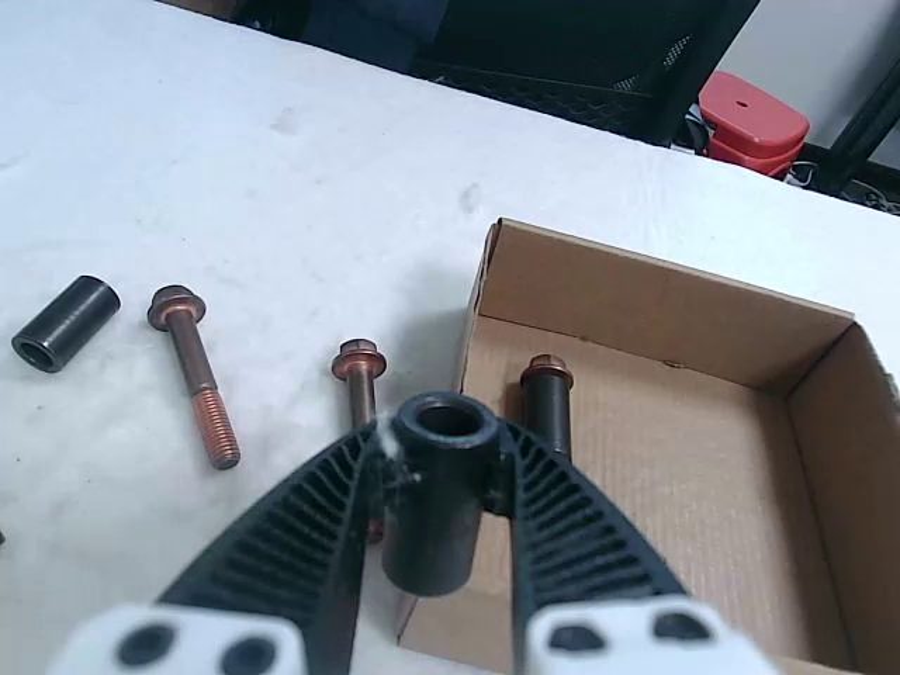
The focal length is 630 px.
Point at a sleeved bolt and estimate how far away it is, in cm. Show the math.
Location: (549, 401)
Opposite edges: (521, 407), (569, 408)
Apparent size = √((569 − 521)² + (408 − 407)²) = 48 px
Actual size ≈ 2.2 cm
Depth = focal length × actual size ÷ apparent size = 630 × 2.2 ÷ 48 = 28.9 cm
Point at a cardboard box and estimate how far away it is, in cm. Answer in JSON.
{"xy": [661, 301], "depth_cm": 32.1}
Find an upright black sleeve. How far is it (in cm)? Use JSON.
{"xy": [439, 528], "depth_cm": 12.7}
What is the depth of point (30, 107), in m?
0.37
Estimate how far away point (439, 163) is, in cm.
43.3
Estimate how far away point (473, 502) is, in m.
0.13
